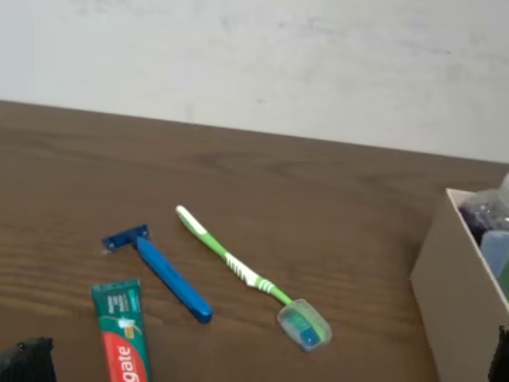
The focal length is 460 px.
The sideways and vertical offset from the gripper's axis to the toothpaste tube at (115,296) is 104 millimeters left and 130 millimeters down.
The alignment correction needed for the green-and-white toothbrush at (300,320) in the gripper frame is 24 millimeters right and 146 millimeters down.
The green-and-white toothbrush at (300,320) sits 233 millimeters from the gripper's fingertips.
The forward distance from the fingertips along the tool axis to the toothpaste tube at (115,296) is 185 millimeters.
